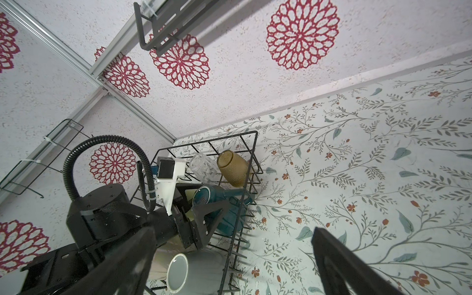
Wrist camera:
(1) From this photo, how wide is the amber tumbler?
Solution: about 88 millimetres
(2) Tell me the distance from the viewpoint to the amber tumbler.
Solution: about 395 millimetres
